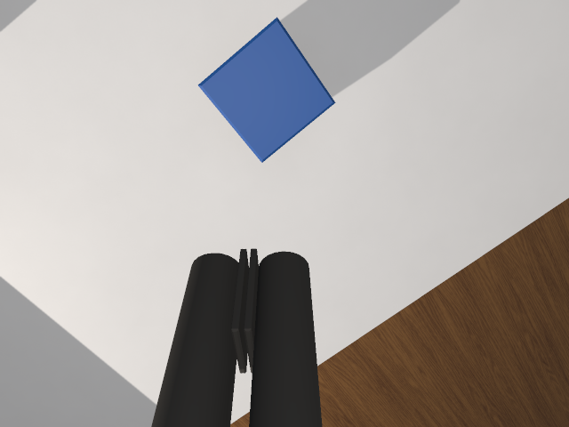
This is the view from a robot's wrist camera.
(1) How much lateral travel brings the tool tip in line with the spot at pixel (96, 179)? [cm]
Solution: left: 11.1
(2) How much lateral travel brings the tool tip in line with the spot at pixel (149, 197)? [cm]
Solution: left: 8.0
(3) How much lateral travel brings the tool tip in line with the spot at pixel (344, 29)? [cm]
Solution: right: 4.8
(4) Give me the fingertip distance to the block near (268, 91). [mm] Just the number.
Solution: 116
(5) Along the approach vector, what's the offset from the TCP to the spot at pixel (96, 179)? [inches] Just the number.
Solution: 5.1
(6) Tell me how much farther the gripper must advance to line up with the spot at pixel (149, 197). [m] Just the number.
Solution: 0.130
